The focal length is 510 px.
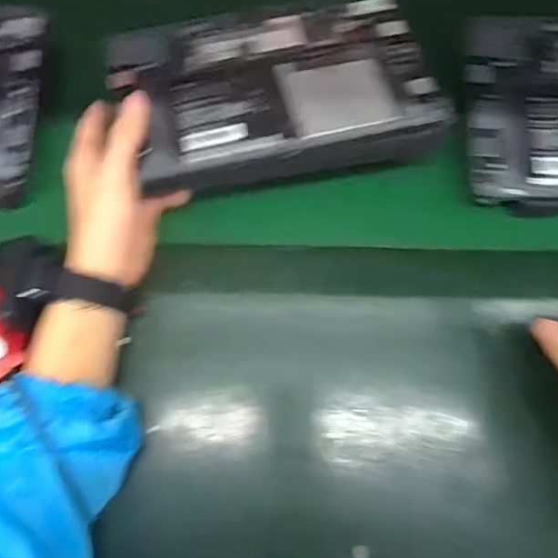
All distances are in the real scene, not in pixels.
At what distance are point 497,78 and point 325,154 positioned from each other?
6.73 inches

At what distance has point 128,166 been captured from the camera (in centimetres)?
37.4

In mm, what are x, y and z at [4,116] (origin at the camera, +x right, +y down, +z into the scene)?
(-237, -136, 450)

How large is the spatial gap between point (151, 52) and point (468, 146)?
276 mm

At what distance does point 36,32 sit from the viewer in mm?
477

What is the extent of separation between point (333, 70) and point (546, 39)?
0.190m

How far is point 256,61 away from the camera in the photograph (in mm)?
454

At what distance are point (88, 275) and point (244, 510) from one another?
13.31 inches

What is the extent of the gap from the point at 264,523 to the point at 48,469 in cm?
30.7

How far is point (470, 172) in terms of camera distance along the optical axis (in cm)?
43.8

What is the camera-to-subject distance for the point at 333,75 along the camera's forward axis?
1.451 feet

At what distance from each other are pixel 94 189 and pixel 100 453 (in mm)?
189

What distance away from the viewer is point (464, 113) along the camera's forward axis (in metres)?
0.447

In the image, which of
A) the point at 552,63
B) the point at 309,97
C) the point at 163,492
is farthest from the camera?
the point at 163,492

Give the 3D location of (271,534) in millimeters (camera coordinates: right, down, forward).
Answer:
(-9, 292, 553)

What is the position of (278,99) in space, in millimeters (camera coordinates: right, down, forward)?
(-1, -141, 432)

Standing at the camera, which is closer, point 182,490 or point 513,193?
point 513,193

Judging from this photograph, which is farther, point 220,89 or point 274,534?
point 274,534

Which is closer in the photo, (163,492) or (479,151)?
(479,151)

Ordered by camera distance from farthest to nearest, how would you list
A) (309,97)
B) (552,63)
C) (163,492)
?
(163,492), (552,63), (309,97)

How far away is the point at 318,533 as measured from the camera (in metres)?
0.550

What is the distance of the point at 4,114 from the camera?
45.1cm

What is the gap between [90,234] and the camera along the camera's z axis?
14.61 inches
